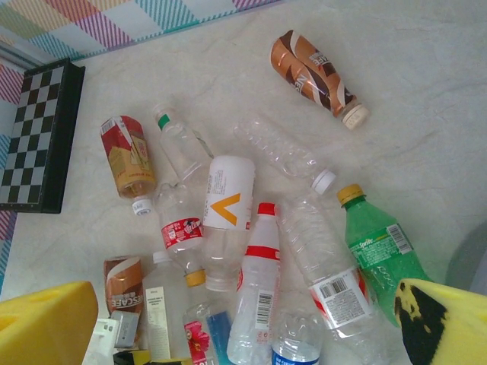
Question: If this photo were printed on thin paper and viewed through the back against a light, would the orange-chevron bottle near (228, 201) appear to the left or right of the brown swirled bottle near (316, 72)?
Answer: Right.

Question: If I want to set a napkin beside the orange-chevron bottle near (228, 201) on the side facing the brown swirled bottle near (316, 72), which side of the orange-chevron bottle near (228, 201) is that in the image, left or right?
Answer: Right.

